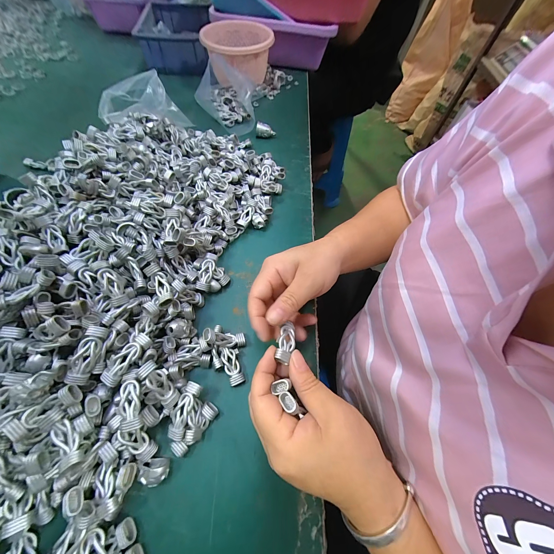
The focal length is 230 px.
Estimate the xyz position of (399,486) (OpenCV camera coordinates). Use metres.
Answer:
(0.082, 0.141, 0.157)

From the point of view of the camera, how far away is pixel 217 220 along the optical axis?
0.313m

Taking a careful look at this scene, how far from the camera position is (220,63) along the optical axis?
0.438 meters

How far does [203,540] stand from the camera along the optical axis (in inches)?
7.12

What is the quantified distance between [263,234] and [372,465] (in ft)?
0.902

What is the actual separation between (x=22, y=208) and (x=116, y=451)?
25.0cm

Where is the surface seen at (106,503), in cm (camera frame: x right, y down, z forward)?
(-12.3, 16.4, 16.9)

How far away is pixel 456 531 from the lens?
0.432ft

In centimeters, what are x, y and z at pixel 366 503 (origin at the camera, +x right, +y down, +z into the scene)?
(5.6, 14.0, 14.5)

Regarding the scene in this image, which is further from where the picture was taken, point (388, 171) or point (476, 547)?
point (388, 171)

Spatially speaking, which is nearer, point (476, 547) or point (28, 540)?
point (476, 547)

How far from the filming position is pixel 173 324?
0.235 metres

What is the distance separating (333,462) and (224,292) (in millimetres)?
200

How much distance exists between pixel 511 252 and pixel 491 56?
56.98 inches

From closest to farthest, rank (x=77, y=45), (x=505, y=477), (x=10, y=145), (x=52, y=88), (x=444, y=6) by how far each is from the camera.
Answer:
(x=505, y=477)
(x=10, y=145)
(x=52, y=88)
(x=77, y=45)
(x=444, y=6)

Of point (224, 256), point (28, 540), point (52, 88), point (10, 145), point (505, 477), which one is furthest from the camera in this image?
point (52, 88)

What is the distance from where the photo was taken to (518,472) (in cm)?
12.0

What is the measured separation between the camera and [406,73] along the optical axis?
1.426 m

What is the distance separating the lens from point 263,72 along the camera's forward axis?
0.510 meters

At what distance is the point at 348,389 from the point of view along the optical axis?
0.320m

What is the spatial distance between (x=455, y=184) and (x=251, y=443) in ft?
0.930

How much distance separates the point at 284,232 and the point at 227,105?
0.339 meters
